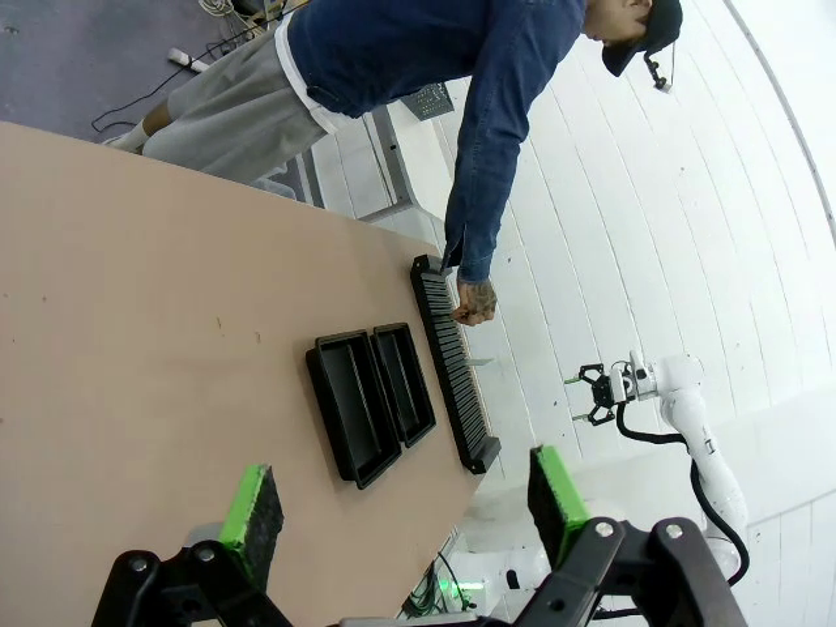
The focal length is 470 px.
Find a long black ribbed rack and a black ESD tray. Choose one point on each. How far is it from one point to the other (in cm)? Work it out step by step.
Long black ribbed rack: pixel (477, 447), depth ≈ 100.9 cm
Black ESD tray: pixel (341, 362), depth ≈ 63.6 cm
Gap across the image ≈ 32.5 cm
Depth gap = 100.9 − 63.6 = 37.3 cm
Distance = √(gap across the image² + depth gap²) = √(32.5² + 37.3²) = 49.5 cm
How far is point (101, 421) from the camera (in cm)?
28.7
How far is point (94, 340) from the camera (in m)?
0.299
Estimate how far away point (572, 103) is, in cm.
192.5
